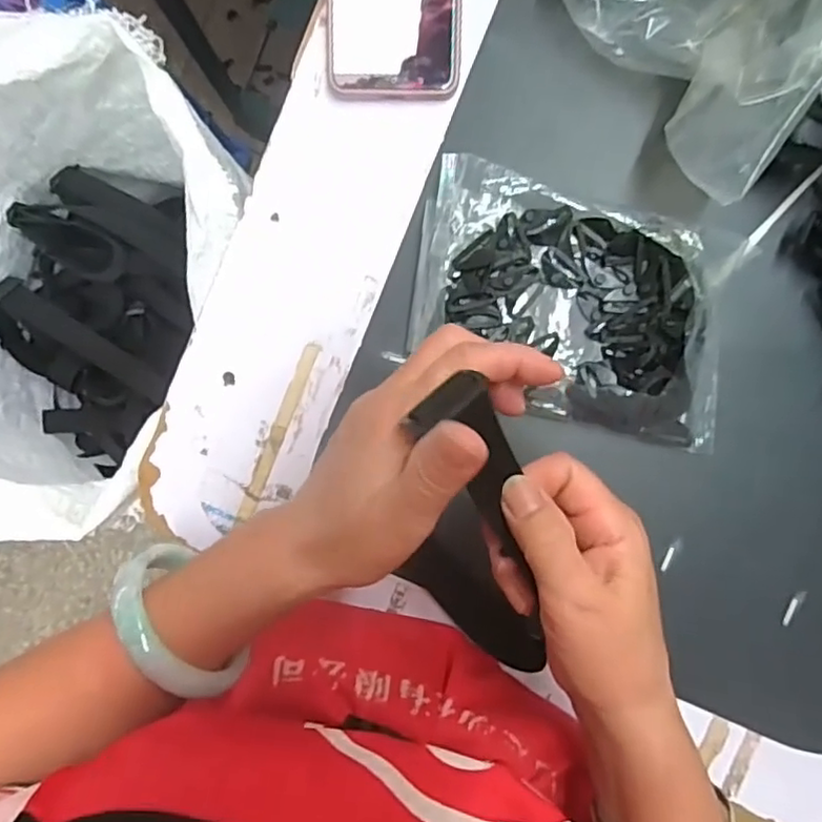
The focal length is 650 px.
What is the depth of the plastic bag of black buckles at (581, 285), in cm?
37.7
